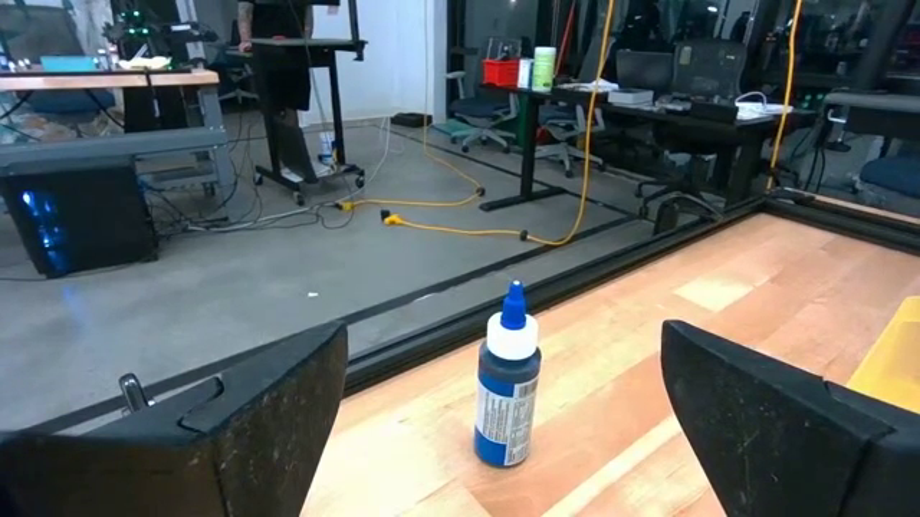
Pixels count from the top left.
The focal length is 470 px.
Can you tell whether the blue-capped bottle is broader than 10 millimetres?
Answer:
yes
